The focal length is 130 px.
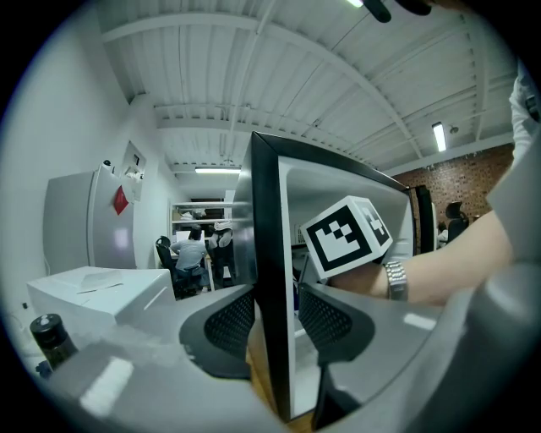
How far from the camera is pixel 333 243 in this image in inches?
4.85

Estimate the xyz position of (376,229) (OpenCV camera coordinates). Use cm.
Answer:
(10.1, 0.9, 10.8)

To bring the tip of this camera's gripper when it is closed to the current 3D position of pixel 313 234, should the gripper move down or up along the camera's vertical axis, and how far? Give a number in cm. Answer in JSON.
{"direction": "up", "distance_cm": 3.7}

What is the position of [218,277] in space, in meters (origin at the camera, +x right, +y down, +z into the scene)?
(-0.844, 0.856, 1.717)

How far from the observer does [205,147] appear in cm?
235.8

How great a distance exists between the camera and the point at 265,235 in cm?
9.1

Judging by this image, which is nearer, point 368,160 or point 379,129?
point 379,129

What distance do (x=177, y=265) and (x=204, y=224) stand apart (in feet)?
4.619

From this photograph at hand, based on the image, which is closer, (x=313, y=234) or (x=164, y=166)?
(x=313, y=234)

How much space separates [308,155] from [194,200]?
4.554 m

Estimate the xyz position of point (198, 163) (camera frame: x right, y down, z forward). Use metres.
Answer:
(-2.038, -1.505, 2.922)

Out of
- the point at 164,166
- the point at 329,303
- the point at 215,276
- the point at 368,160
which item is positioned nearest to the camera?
the point at 329,303

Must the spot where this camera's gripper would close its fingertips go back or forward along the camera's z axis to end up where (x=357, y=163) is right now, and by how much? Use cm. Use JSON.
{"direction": "forward", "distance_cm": 3.3}

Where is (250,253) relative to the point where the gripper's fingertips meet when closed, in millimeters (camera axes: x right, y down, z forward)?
(-29, -26, -6)

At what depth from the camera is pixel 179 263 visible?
6.102ft

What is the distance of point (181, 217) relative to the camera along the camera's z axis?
110.09 inches

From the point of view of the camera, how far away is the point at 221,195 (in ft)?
12.677

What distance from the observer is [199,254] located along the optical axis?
207.7 cm

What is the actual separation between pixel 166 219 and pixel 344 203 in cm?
346.7

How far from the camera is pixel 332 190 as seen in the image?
0.149 meters

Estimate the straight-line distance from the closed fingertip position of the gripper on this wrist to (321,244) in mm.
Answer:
54

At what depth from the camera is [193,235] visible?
220.8 cm

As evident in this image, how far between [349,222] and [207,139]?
292.5cm

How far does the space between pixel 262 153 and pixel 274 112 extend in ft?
7.407

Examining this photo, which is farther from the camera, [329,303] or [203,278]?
[203,278]

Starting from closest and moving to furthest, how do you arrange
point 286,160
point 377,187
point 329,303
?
point 329,303, point 286,160, point 377,187

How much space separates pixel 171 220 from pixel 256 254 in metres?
3.490
